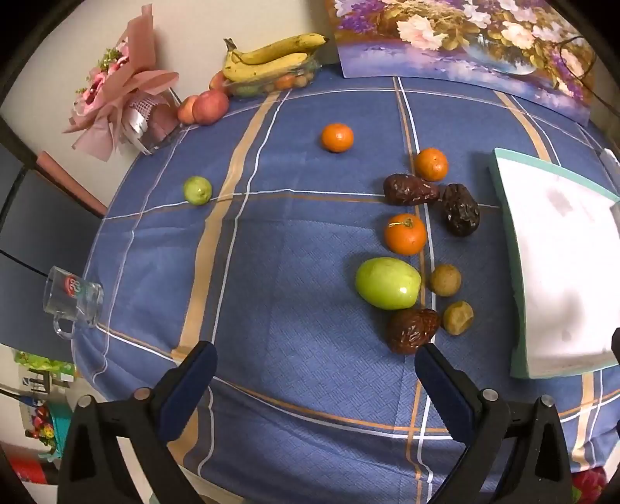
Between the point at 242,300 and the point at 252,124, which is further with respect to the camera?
the point at 252,124

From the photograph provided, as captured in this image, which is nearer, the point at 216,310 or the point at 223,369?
the point at 223,369

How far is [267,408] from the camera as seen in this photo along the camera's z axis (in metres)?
0.176

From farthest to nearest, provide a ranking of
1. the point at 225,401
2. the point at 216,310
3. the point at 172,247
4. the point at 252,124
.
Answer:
the point at 252,124, the point at 172,247, the point at 216,310, the point at 225,401

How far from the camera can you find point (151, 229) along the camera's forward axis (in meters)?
0.301

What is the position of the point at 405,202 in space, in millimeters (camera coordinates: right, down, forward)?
(83, -62, 196)

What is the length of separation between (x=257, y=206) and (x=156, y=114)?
370 mm

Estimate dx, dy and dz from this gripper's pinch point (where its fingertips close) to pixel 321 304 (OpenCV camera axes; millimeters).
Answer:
(7, -8, 68)

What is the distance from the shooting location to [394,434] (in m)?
0.145

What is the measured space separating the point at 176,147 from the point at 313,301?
0.437 m

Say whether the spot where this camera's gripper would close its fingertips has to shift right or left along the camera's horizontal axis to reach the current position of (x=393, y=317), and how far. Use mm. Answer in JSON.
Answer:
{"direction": "right", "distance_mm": 57}

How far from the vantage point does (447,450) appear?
0.416 feet

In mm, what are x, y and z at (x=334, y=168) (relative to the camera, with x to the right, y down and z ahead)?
(24, -116, 247)

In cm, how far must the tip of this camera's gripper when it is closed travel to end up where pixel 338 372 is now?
6.6

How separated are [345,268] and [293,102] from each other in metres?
0.305

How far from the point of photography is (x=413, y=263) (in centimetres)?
19.1

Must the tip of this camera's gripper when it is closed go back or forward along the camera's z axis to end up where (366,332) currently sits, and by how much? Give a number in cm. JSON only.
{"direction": "forward", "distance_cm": 5.1}

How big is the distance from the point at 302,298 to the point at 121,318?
0.280 m

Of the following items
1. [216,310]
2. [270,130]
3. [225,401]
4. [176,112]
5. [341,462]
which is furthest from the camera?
[176,112]

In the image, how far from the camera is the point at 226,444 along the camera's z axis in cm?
16.9

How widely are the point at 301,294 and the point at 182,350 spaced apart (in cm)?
14.2

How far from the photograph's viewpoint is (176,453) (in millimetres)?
172

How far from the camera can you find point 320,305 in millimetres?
199

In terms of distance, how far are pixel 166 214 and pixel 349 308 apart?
0.298 metres

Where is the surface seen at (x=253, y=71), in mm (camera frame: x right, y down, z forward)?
(-110, -364, 308)

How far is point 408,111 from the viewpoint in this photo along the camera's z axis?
0.820ft

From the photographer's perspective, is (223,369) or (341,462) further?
(223,369)
